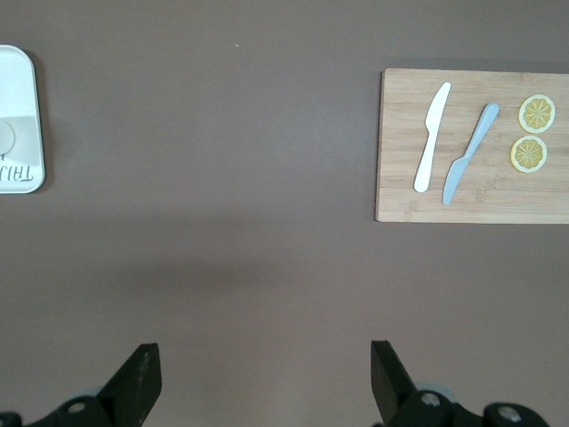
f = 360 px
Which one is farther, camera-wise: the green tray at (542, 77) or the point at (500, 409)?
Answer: green tray not found
